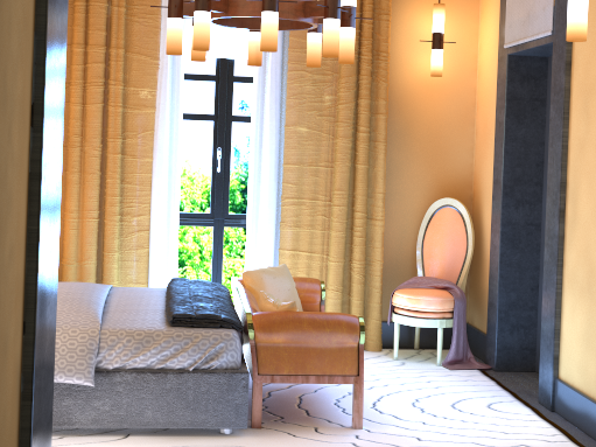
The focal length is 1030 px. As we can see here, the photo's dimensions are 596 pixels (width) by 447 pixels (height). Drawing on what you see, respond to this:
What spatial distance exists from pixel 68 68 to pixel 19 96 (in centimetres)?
439

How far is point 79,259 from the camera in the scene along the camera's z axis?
289 inches

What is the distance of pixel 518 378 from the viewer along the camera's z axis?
272 inches

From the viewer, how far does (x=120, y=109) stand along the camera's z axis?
727 cm

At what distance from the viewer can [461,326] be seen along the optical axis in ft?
23.7

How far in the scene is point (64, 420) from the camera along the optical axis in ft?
16.9

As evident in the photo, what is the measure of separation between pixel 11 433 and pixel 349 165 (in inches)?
181

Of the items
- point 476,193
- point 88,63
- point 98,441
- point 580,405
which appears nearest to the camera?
point 98,441

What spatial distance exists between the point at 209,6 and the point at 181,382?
191 cm

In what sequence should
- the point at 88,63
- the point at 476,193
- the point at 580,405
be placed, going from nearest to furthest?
1. the point at 580,405
2. the point at 88,63
3. the point at 476,193

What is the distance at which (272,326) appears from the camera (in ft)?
17.5

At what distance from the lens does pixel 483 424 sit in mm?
5673

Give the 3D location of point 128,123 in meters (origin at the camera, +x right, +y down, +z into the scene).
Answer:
(-1.20, -0.72, 7.34)

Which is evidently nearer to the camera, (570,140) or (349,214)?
(570,140)

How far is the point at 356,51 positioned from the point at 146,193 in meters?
1.82

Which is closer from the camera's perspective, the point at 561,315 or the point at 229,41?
the point at 561,315

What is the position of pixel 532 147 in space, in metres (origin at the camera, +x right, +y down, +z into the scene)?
(1.60, -0.52, 7.02)

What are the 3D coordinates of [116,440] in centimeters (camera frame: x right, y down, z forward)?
(-88, 105, 512)

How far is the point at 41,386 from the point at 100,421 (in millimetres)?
1683

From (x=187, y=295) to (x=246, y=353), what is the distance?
46 centimetres

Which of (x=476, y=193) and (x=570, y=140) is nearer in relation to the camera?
(x=570, y=140)

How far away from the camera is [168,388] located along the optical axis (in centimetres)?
518

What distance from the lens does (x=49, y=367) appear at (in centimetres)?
375
